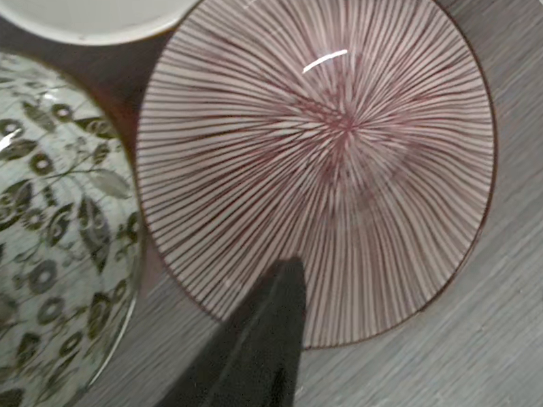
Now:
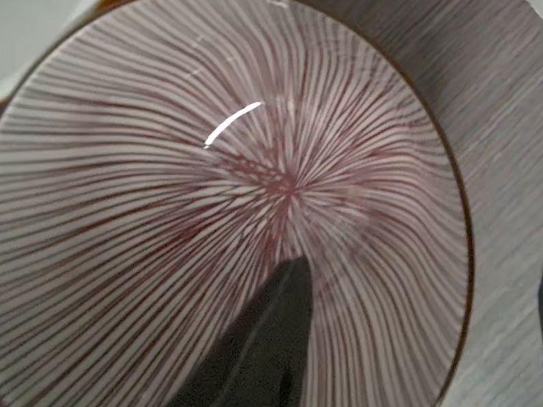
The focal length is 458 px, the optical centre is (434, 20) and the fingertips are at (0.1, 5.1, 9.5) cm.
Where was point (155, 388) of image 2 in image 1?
[235, 276]
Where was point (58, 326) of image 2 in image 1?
[184, 202]
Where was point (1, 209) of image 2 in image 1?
[158, 107]
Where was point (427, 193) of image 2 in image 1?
[462, 126]
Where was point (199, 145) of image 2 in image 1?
[281, 87]
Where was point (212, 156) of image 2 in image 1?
[289, 97]
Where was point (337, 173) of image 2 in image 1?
[385, 115]
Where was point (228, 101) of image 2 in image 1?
[305, 53]
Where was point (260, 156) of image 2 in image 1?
[325, 100]
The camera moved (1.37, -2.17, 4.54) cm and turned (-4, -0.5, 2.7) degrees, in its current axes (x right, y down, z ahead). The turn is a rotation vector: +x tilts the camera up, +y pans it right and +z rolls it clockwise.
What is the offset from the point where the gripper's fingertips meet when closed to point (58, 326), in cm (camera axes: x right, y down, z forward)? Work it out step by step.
Same point in image 1: (184, 202)
Lens distortion: small
With the camera's turn undone = (184, 202) rotated by (4, 0.5, -2.7) degrees = (203, 176)
Disparity in y = 176 - 326 = -150 px
Pixels from centre = 176 - 20 = 156 px
Depth = (focal length * move down - pixels from centre * move ahead) / disparity = (458 * (-2.17) - 156 * 4.54) / (-150) = (-993.86 - 708.24) / (-150) = -1702.1 / (-150) = 11.3 cm
Right of the camera ~ -9.3 cm
Down from the camera ~ 7.1 cm
Offset = (right, down, depth) - fingertips = (-9.3, 7.1, 11.3) - (0.1, 5.1, 9.5) = (-9.4, 2.0, 1.8) cm
If I closed now, would that point be between the fingertips? no
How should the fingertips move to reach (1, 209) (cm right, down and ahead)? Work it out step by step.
Same point in image 1: (158, 107)
Lens distortion: small
With the camera's turn undone = (158, 107) rotated by (4, 0.5, -2.7) degrees = (170, 86)
Disparity in x = 170 - 1 = 169 px
Pixels from centre = 170 - 434 = -264 px
Depth = (focal length * move right - pixels from centre * move ahead) / disparity = (458 * 1.37 - (-264) * 4.54) / 169 = (627.46 - (-1198.56)) / 169 = 1826.02 / 169 = 10.8 cm
Right of the camera ~ -10.2 cm
Down from the camera ~ 4.2 cm
Offset = (right, down, depth) - fingertips = (-10.2, 4.2, 10.8) - (0.1, 5.1, 9.5) = (-10.3, -0.9, 1.3) cm
If I closed now, would that point be between the fingertips? no
